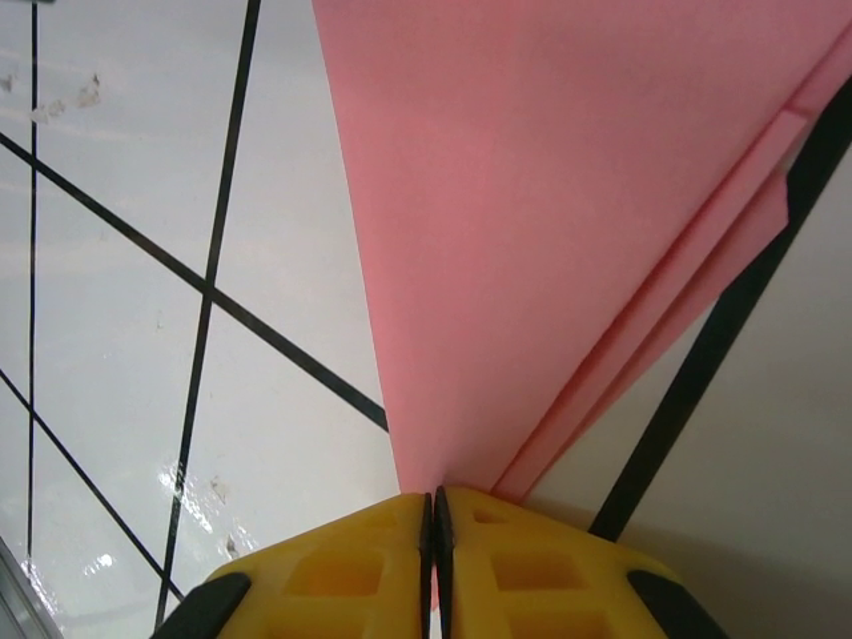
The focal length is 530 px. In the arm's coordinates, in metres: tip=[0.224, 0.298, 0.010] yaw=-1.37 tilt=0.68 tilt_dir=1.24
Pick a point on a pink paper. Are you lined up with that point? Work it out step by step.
Pink paper: pixel (534, 145)
Going straight down, the gripper lands at: (444, 513)
Error right in the picture ~ 0.018 m
Error up in the picture ~ 0.062 m
Picture right, in the arm's axes = (cos(yaw), sin(yaw)) = (cos(-1.37), sin(-1.37)) = (0.199, -0.980)
Picture up, in the arm's axes = (-sin(yaw), cos(yaw)) = (0.980, 0.199)
Move = error right * picture right + error up * picture up = 0.018 * (0.199, -0.980) + 0.062 * (0.980, 0.199) = (0.064, -0.005) m
Goal = tip + move = (0.224, 0.298) + (0.064, -0.005) = (0.288, 0.293) m
Length of the move = sqrt(0.064**2 + (-0.005)**2) = 0.064 m
Lined up (within 0.02 m)? 0.064 >= 0.02, so no
